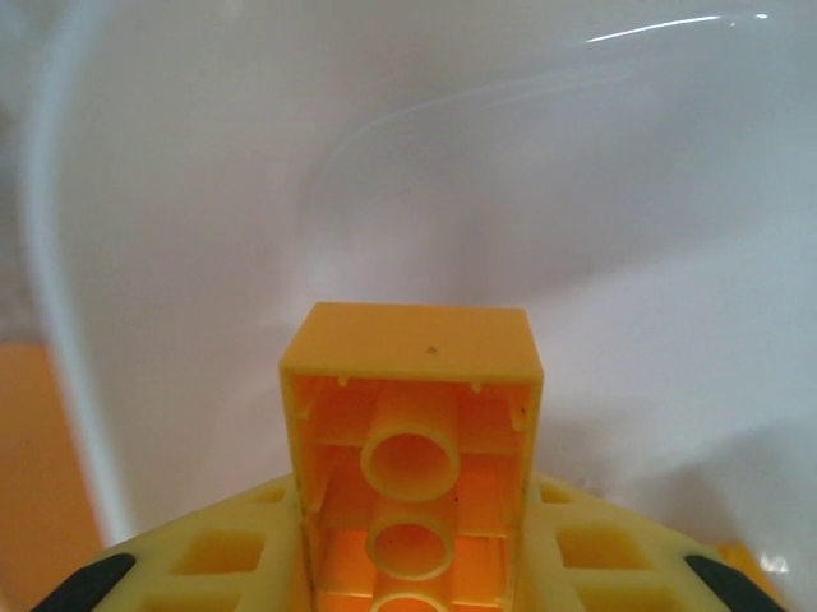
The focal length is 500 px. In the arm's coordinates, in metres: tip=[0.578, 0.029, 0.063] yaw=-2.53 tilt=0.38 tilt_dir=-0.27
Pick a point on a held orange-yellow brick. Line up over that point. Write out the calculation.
Held orange-yellow brick: at (409, 383)
Going straight down, the gripper lands at: (412, 500)
Error right in the picture ≈ 0.004 m
Error up in the picture ≈ 0.028 m
Picture right, in the arm's axes = (cos(yaw), sin(yaw)) = (cos(-2.53), sin(-2.53)) = (-0.819, -0.574)
Picture up, in the arm's axes = (-sin(yaw), cos(yaw)) = (0.574, -0.819)
Move = error right * picture right + error up * picture up = 0.004 * (-0.819, -0.574) + 0.028 * (0.574, -0.819) = (0.013, -0.025) m
Goal = tip + move = (0.578, 0.029) + (0.013, -0.025) = (0.591, 0.004) m
Length of the move = sqrt(0.013^2 + (-0.025)^2) = 0.028 m
Lined up already (within 0.02 m)? 0.028 >= 0.02, so no
